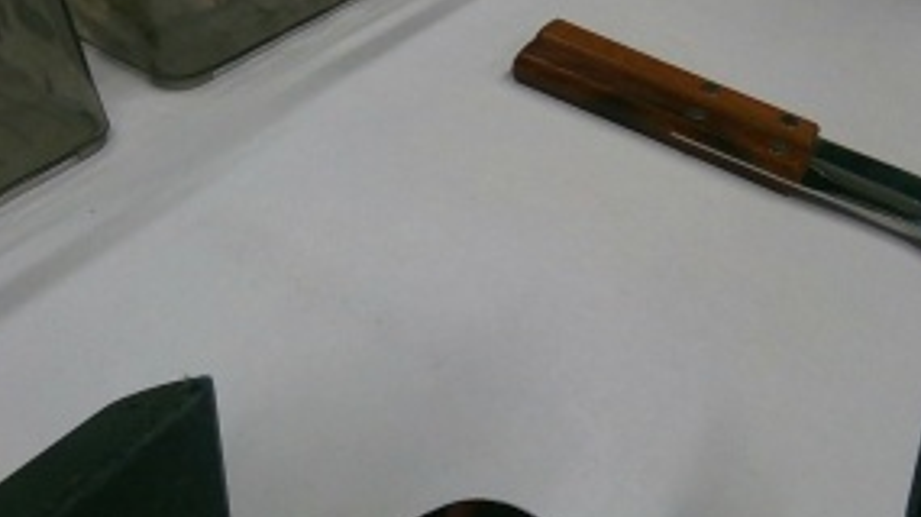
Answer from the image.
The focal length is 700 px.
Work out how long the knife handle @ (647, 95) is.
Along its longest axis, the knife handle @ (647, 95) measures 9.7 cm.
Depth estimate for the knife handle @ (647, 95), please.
The knife handle @ (647, 95) is at a depth of 22.2 cm.
